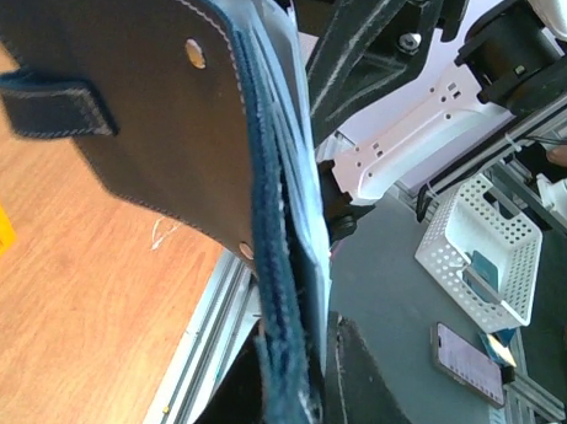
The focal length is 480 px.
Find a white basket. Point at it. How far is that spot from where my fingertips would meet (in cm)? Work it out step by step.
Where the fingertips would meet: at (304, 345), depth ≈ 9.5 cm
White basket: at (467, 226), depth ≈ 99.4 cm
Ahead = object depth - fingertip depth = 99.4 - 9.5 = 89.9 cm
Right of the fingertips ≈ 34.4 cm
Down from the fingertips ≈ 7.4 cm
Total distance = sqrt(ahead^2 + right^2 + down^2) = sqrt(89.9^2 + 34.4^2 + 7.4^2) = 96.5 cm
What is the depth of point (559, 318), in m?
3.027
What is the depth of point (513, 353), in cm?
87.8
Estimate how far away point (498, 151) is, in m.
0.865
